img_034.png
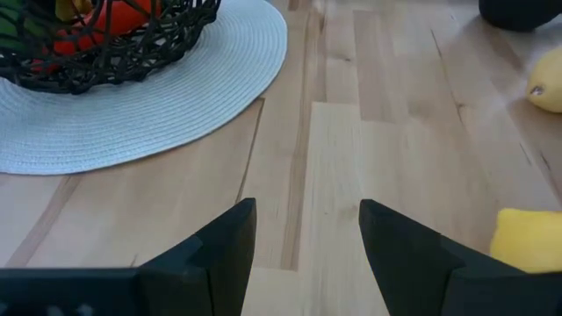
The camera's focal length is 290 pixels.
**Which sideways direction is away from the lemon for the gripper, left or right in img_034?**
left

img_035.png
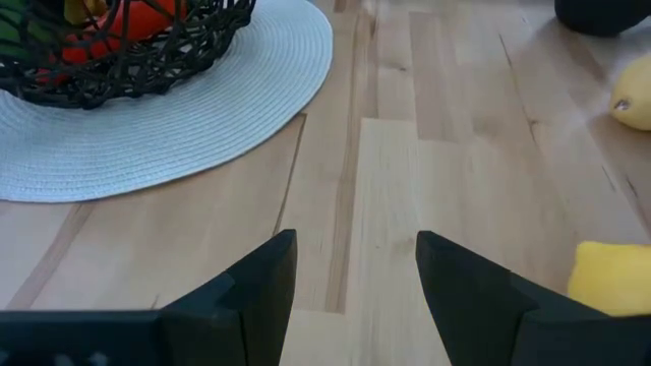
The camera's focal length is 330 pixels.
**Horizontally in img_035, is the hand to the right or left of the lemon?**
left

